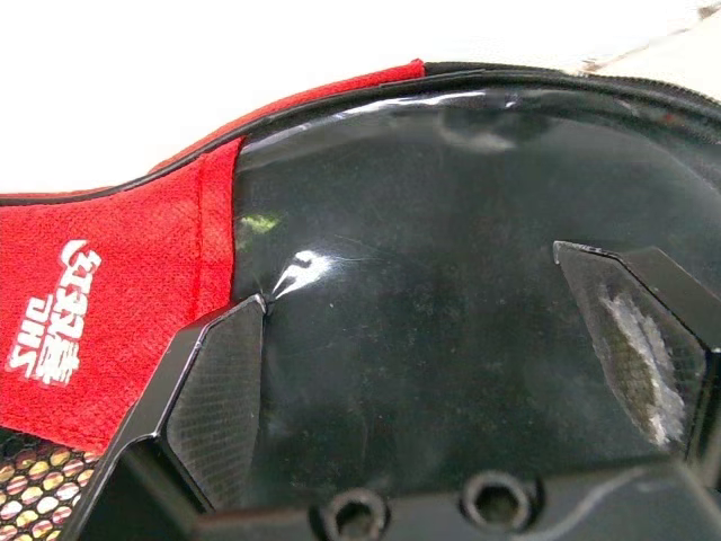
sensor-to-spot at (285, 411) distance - 0.097 m
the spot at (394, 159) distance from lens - 0.112 m
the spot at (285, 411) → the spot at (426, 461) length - 0.032 m
